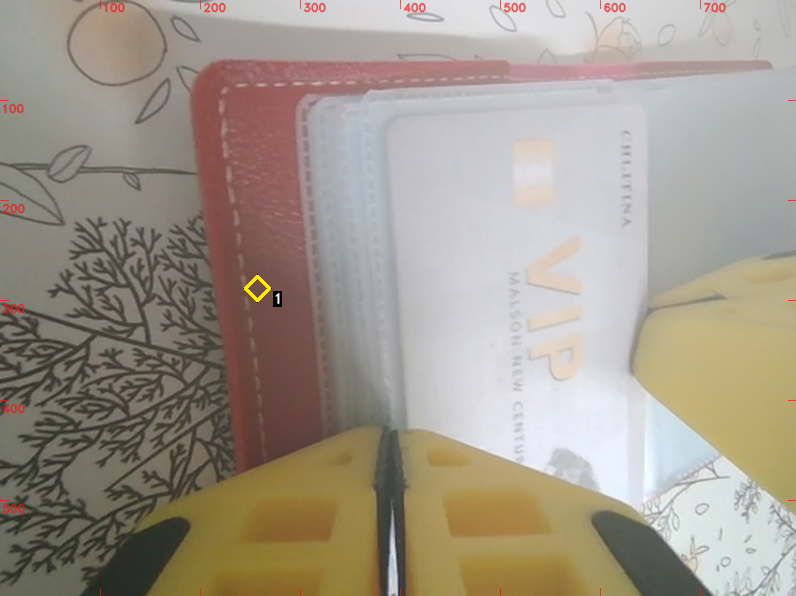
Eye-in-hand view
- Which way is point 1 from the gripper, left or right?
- left
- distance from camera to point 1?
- approx. 8.1 cm
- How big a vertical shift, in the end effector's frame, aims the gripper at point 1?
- 3.1 cm up
